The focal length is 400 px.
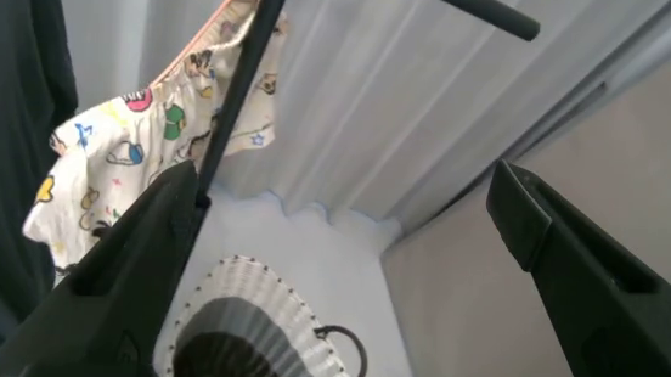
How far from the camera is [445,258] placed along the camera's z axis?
138.1cm

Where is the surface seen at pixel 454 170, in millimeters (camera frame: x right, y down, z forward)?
(440, -67, 1486)

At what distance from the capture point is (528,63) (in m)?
1.091

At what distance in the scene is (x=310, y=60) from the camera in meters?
1.016

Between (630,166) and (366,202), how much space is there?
87.5 cm

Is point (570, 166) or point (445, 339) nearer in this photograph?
point (570, 166)

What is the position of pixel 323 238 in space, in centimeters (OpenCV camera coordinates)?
(-4.7, 19.5, 153.5)

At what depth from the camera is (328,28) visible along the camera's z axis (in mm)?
953

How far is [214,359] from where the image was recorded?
1.014 meters

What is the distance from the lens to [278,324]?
926 millimetres

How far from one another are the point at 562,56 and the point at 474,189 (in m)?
0.497

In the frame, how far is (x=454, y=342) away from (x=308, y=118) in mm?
855

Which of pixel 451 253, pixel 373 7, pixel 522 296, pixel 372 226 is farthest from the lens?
pixel 372 226

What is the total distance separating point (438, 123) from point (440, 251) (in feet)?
1.478

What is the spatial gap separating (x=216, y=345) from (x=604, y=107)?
117.2 centimetres

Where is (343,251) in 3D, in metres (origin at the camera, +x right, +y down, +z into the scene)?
(0.029, 0.245, 1.553)

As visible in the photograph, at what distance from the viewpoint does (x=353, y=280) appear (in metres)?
1.505

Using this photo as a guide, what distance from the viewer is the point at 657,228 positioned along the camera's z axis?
894 millimetres

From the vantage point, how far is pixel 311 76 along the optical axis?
3.490 feet

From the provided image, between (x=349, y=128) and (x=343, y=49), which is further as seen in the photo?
(x=349, y=128)

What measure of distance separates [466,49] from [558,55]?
0.833 ft

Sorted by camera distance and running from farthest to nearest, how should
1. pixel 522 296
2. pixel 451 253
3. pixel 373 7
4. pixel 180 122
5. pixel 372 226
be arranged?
pixel 372 226 → pixel 451 253 → pixel 522 296 → pixel 373 7 → pixel 180 122

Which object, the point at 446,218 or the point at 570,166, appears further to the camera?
the point at 446,218
